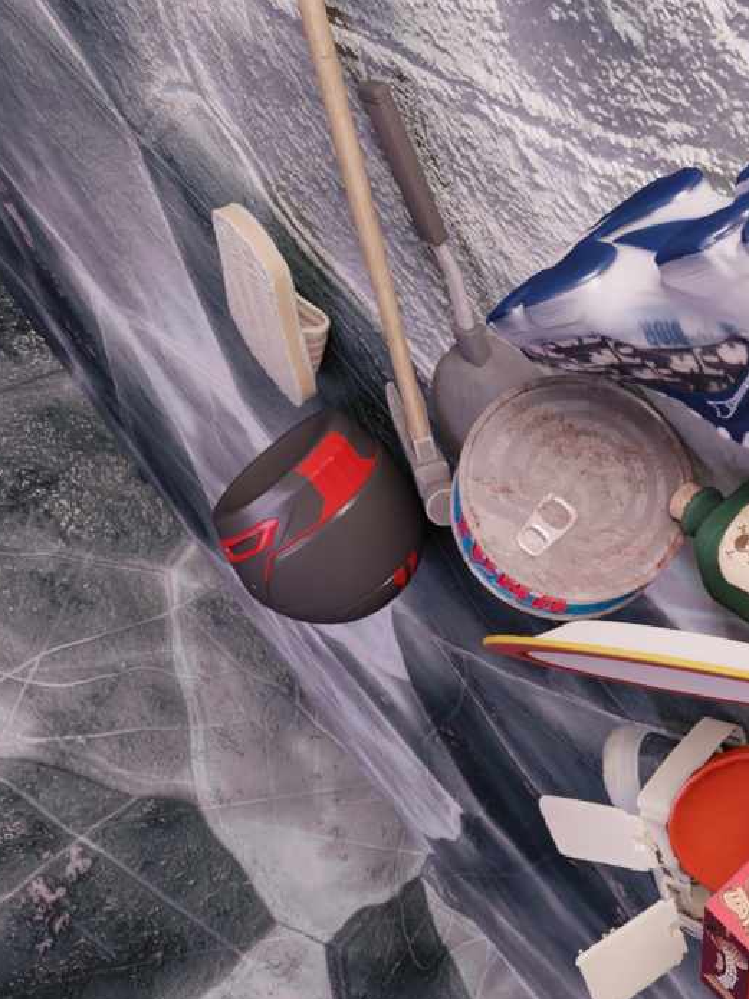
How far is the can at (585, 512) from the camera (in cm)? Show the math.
Opposite edges: (571, 375), (571, 620)
True size parallel to the image plane ≈ 13.6 cm
Apparent size = 620 - 375 = 245 px
Focal length ≈ 1320 px
Distance from the camera = focal length × true size / apparent size = 1320 × 13.6 / 245 = 73.3 cm
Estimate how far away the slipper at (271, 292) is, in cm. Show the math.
Opposite edges: (212, 211), (320, 363)
True size parallel to the image plane ≈ 15.4 cm
Apparent size = √((320 - 212)² + (363 - 211)²) = 186 px
Distance from the camera = focal length × true size / apparent size = 1320 × 15.4 / 186 = 109.3 cm
